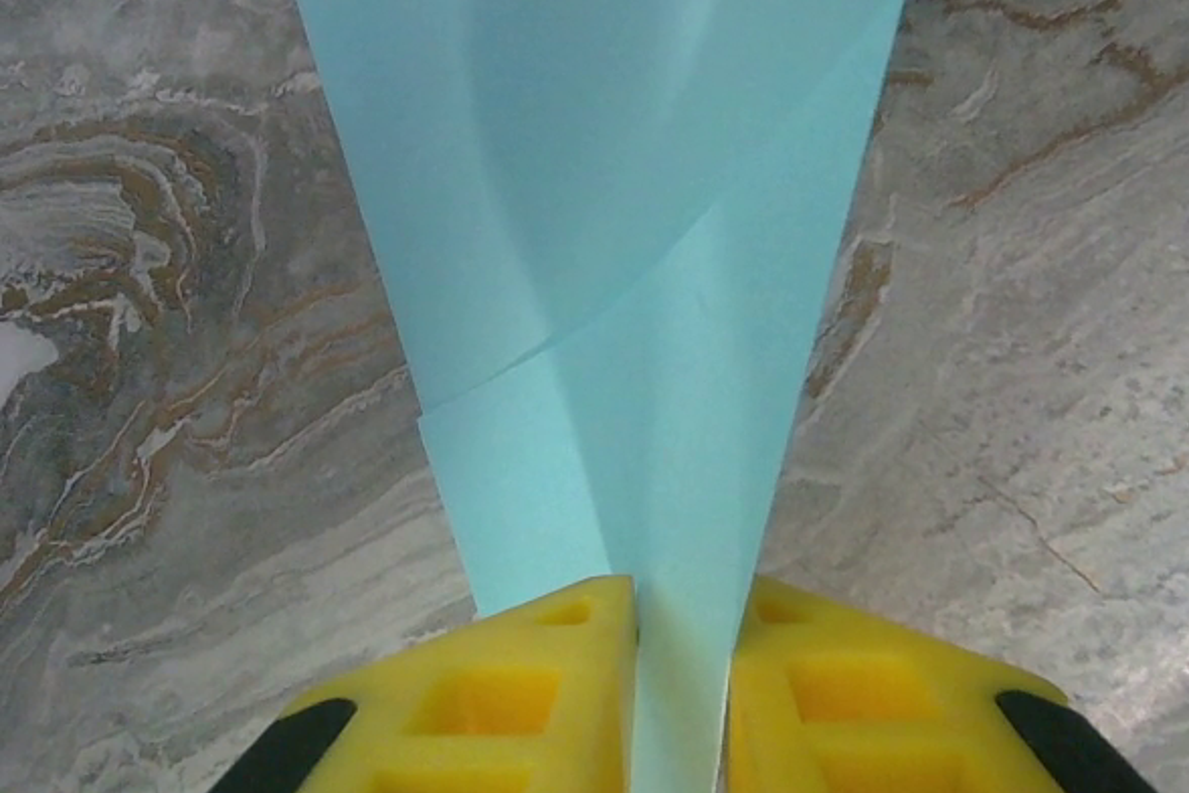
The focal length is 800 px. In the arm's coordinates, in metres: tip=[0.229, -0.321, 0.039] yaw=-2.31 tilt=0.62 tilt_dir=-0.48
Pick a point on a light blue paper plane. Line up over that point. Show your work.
Light blue paper plane: pixel (603, 49)
Where the gripper would land: (696, 584)
Gap right in the picture ≈ -0.013 m
Gap up in the picture ≈ 0.081 m
Picture right, in the arm's axes = (cos(yaw), sin(yaw)) = (cos(-2.31), sin(-2.31)) = (-0.674, -0.739)
Picture up, in the arm's axes = (-sin(yaw), cos(yaw)) = (0.739, -0.674)
Move = gap right * picture right + gap up * picture up = -0.013 * (-0.674, -0.739) + 0.081 * (0.739, -0.674) = (0.069, -0.045) m
New position = tip + move = (0.229, -0.321) + (0.069, -0.045) = (0.298, -0.366) m
Distance to move = sqrt(0.069^2 + (-0.045)^2) = 0.082 m
Lined up already (within 0.02 m)? 0.082 >= 0.02, so no
